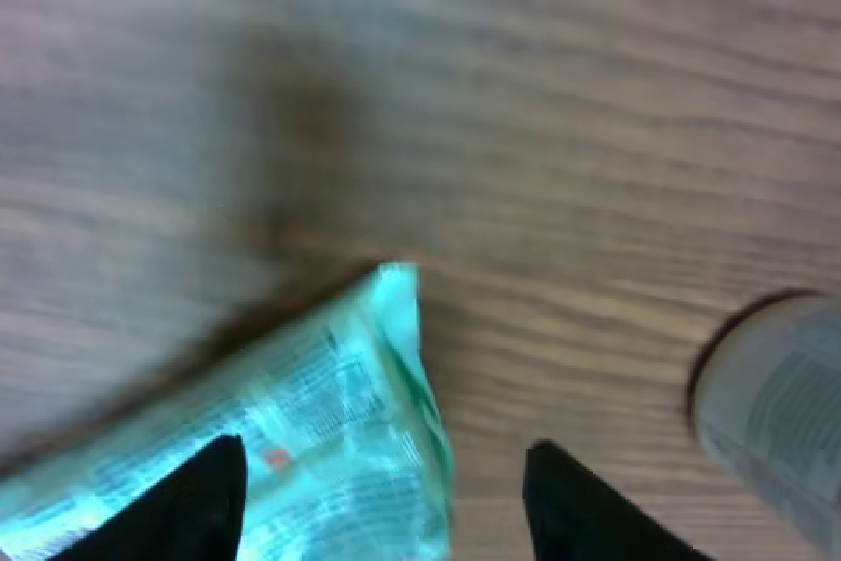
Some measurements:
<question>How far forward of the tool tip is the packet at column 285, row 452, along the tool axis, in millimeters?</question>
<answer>30 millimeters</answer>
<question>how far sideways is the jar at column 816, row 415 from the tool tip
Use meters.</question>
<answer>right 0.114 meters</answer>
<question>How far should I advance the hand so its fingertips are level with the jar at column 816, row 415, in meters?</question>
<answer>0.035 meters</answer>
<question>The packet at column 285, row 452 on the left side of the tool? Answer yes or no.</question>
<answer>yes</answer>
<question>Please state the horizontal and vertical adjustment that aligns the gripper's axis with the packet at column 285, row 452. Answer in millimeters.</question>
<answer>left 27 millimeters, then down 26 millimeters</answer>
